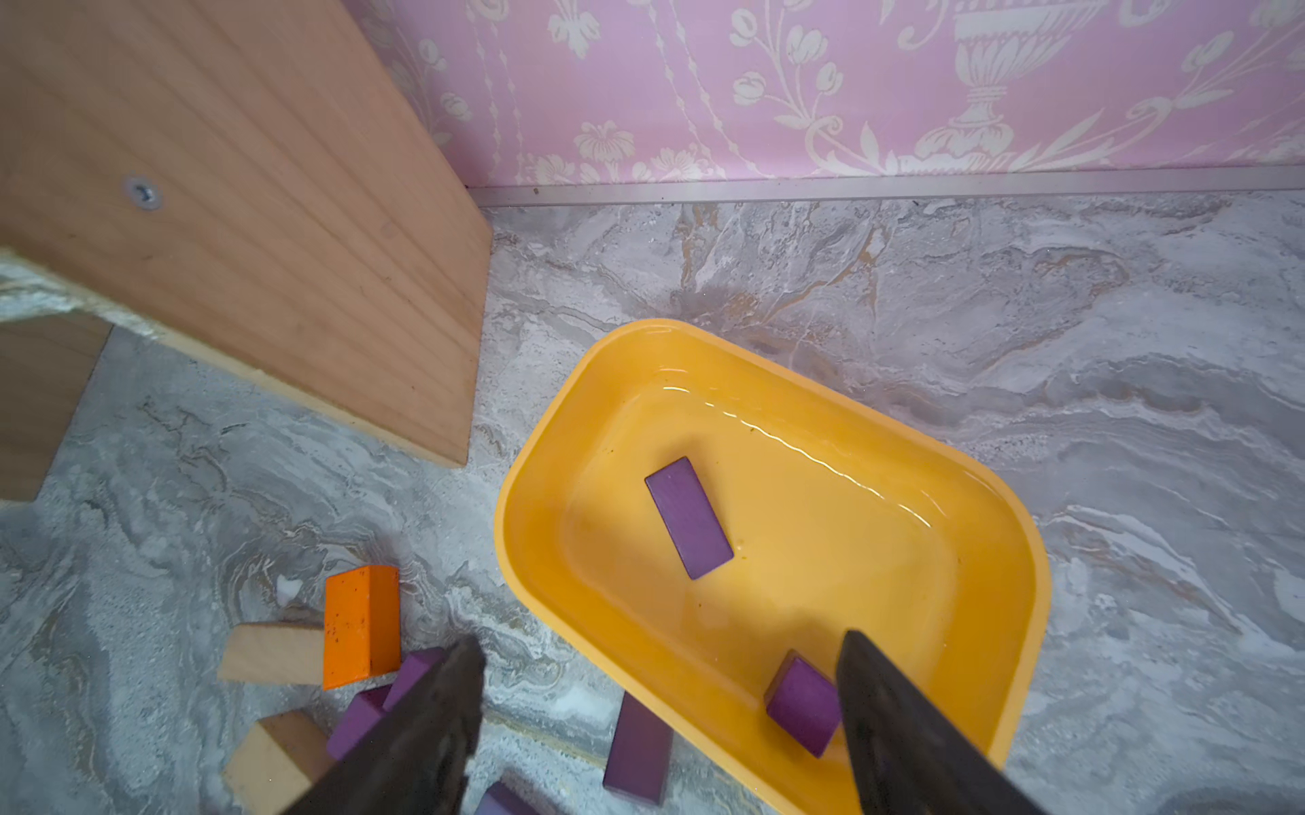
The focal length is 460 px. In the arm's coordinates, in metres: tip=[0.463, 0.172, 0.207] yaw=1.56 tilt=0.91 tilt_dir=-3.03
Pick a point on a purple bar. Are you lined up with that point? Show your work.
Purple bar: at (682, 502)
Where the gripper would land if it went straight down: (704, 639)
Offset right in the image ≈ -0.010 m
Offset up in the image ≈ 0.070 m
Image right, in the arm's axes = (cos(yaw), sin(yaw)) = (cos(1.56), sin(1.56)) = (0.011, 1.000)
Image up, in the arm's axes = (-sin(yaw), cos(yaw)) = (-1.000, 0.011)
Move = offset right × image right + offset up × image up = -0.010 × (0.011, 1.000) + 0.070 × (-1.000, 0.011) = (-0.070, -0.009) m
Target = tip + move = (0.463, 0.172) + (-0.070, -0.009) = (0.393, 0.163) m
Length of the move = √((-0.070)² + (-0.009)²) = 0.071 m
Lined up (within 0.02 m)? 0.071 ≥ 0.02, so no
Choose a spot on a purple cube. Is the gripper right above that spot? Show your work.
Purple cube: at (804, 708)
Where the gripper would land if it went straight down: (704, 639)
Offset right in the image ≈ 0.048 m
Offset up in the image ≈ -0.026 m
Image right, in the arm's axes = (cos(yaw), sin(yaw)) = (cos(1.56), sin(1.56)) = (0.011, 1.000)
Image up, in the arm's axes = (-sin(yaw), cos(yaw)) = (-1.000, 0.011)
Move = offset right × image right + offset up × image up = 0.048 × (0.011, 1.000) + (-0.026) × (-1.000, 0.011) = (0.027, 0.048) m
Target = tip + move = (0.463, 0.172) + (0.027, 0.048) = (0.490, 0.220) m
Length of the move = √(0.027² + 0.048²) = 0.055 m
Lined up (within 0.02 m)? 0.055 ≥ 0.02, so no
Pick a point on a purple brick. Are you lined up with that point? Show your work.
Purple brick: at (374, 697)
Where the gripper would land if it went straight down: (704, 639)
Offset right in the image ≈ -0.189 m
Offset up in the image ≈ -0.030 m
Image right, in the arm's axes = (cos(yaw), sin(yaw)) = (cos(1.56), sin(1.56)) = (0.011, 1.000)
Image up, in the arm's axes = (-sin(yaw), cos(yaw)) = (-1.000, 0.011)
Move = offset right × image right + offset up × image up = -0.189 × (0.011, 1.000) + (-0.030) × (-1.000, 0.011) = (0.028, -0.189) m
Target = tip + move = (0.463, 0.172) + (0.028, -0.189) = (0.491, -0.017) m
Length of the move = √(0.028² + (-0.189)²) = 0.191 m
Lined up (within 0.02 m)? 0.191 ≥ 0.02, so no
